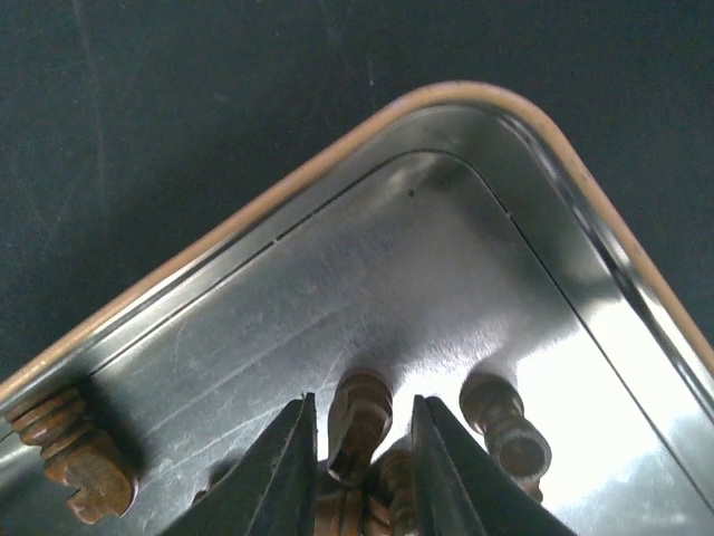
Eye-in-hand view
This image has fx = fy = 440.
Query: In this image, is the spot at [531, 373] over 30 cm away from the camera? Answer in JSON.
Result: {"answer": false}
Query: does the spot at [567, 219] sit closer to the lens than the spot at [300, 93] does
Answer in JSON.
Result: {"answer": true}
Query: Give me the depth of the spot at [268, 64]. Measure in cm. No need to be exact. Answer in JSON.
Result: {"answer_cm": 13}
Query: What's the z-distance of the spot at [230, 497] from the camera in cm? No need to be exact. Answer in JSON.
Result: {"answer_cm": 6}
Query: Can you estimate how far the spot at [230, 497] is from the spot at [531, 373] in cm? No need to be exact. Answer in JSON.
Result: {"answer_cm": 10}
